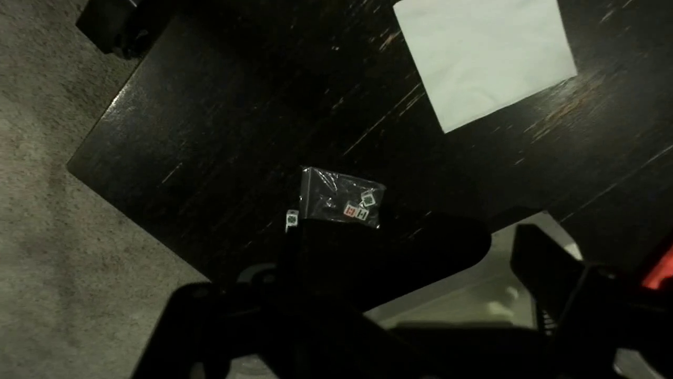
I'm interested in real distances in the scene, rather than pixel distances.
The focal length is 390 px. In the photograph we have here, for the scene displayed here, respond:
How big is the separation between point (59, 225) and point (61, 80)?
1.441 ft

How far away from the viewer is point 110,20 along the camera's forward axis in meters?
0.767

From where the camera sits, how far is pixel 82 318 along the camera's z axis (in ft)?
4.256

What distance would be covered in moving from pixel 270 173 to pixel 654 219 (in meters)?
0.526

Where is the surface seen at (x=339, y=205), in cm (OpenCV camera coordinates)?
(0.2, 1.9, 54.9)

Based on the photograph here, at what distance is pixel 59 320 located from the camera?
4.292 feet

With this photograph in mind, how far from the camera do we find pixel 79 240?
1.160m

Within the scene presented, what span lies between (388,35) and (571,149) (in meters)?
0.274

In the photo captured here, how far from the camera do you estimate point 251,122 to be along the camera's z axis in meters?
0.517

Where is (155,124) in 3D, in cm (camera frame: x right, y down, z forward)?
(-25.2, -9.2, 53.0)

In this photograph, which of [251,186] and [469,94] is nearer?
[469,94]

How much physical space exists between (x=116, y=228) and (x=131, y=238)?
0.051 metres

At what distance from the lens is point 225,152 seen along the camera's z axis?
53.7 centimetres

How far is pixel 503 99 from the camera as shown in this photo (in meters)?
0.476

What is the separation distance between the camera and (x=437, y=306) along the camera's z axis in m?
0.492

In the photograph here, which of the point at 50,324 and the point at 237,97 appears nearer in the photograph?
the point at 237,97

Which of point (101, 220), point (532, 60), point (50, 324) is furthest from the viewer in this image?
point (50, 324)
